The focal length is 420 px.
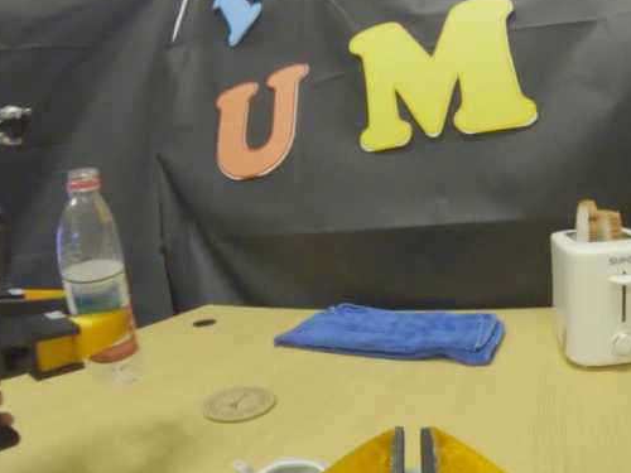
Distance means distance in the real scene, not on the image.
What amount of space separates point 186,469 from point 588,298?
45.7 centimetres

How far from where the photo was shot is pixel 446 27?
0.652 meters

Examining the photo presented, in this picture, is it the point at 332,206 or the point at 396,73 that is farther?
the point at 332,206

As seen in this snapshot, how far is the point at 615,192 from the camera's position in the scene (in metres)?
0.487

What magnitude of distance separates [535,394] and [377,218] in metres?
0.496

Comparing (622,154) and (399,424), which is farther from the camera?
(622,154)

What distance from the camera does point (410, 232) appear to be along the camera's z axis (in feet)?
2.374

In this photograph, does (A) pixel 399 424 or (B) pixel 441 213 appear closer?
(A) pixel 399 424

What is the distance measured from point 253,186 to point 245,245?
0.167m

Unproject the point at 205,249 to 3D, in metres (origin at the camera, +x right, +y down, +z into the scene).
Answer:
(-0.321, 0.038, 1.131)

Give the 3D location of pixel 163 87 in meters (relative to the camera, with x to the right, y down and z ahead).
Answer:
(-0.597, -0.613, 1.332)

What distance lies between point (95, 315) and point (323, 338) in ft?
1.308

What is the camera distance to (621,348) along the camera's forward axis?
0.324 meters

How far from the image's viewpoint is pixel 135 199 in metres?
1.243

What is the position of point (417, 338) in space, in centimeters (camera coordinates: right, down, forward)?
(14.0, 16.5, 54.0)

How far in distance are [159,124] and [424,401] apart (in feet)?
4.320

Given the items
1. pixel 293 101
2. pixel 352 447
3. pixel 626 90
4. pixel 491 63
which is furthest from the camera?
pixel 293 101

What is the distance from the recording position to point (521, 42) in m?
0.553

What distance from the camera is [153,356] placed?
2.169 feet

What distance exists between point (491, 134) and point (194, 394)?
0.646 m

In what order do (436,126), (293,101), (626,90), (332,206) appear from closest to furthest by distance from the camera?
(626,90), (436,126), (332,206), (293,101)

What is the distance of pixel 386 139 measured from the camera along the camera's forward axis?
0.760m

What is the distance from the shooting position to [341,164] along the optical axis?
82.8 cm
